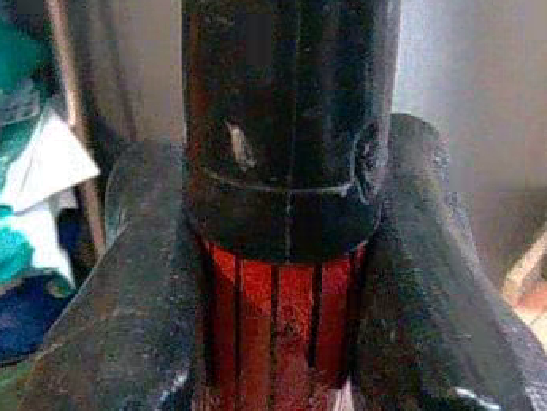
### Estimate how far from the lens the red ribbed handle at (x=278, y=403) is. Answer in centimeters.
8.4 centimeters

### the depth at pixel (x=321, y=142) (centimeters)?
6.3 centimeters

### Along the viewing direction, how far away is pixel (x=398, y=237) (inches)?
2.9 inches

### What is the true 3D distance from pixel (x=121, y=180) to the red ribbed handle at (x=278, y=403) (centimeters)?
3.6 centimeters

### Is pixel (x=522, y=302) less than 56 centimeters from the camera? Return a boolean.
false

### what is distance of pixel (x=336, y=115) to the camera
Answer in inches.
2.5 inches

